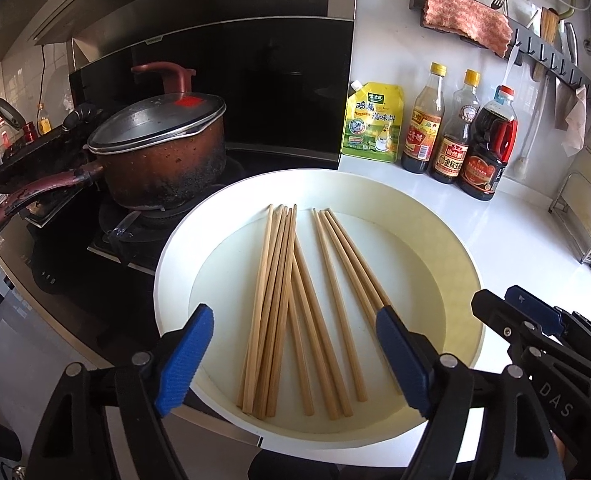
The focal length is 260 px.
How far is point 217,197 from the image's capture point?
0.854 ft

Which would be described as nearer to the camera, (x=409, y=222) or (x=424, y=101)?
(x=409, y=222)

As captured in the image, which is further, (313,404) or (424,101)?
(424,101)

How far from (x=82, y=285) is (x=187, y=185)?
8.13 inches

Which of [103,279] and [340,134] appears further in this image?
[340,134]

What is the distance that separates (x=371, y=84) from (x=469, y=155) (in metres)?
0.258

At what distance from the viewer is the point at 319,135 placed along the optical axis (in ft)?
1.607

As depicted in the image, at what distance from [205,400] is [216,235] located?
7.52 inches

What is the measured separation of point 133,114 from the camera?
233mm

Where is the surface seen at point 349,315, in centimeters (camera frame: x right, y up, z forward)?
(5.0, -7.0, 22.6)

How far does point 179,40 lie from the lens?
1.268ft

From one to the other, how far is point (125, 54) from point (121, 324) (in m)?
0.645

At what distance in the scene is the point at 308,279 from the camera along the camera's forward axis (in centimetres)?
24.9

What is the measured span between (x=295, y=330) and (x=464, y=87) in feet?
1.717

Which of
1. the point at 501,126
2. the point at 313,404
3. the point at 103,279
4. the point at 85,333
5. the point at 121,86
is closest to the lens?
the point at 313,404

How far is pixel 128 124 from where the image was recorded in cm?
22.3

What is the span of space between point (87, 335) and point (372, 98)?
0.635 metres

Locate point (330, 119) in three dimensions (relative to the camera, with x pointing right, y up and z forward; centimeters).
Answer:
(6.9, 23.7, 46.1)

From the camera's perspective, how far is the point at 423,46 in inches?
14.39

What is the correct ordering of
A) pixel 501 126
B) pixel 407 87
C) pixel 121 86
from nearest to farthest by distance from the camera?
pixel 501 126
pixel 407 87
pixel 121 86

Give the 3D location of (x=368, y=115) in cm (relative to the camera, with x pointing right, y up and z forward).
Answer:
(15.5, 26.6, 48.3)

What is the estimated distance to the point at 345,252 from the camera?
27.9 cm

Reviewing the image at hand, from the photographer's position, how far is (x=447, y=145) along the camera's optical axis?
430mm
